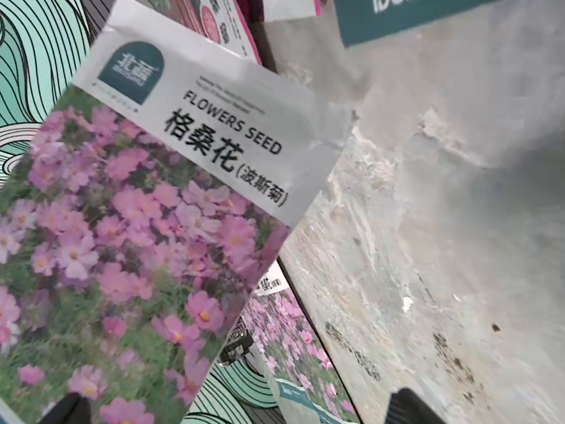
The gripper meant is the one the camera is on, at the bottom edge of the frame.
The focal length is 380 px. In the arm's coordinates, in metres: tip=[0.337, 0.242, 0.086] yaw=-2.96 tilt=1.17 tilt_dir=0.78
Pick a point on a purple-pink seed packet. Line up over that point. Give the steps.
Purple-pink seed packet: at (125, 223)
Going straight down, the gripper lands at: (475, 263)
Error right in the image ≈ -0.070 m
Error up in the image ≈ -0.014 m (as if seen from straight overhead; perspective puts the point's pixel above the landing spot)
Image right, in the arm's axes = (cos(yaw), sin(yaw)) = (cos(-2.96), sin(-2.96)) = (-0.984, -0.181)
Image up, in the arm's axes = (-sin(yaw), cos(yaw)) = (0.181, -0.984)
Move = error right × image right + error up × image up = -0.070 × (-0.984, -0.181) + (-0.014) × (0.181, -0.984) = (0.066, 0.026) m
Goal = tip + move = (0.337, 0.242) + (0.066, 0.026) = (0.403, 0.268) m
Distance to move = √(0.066² + 0.026²) = 0.071 m
Lined up to begin with (within 0.02 m)? 0.071 ≥ 0.02, so no
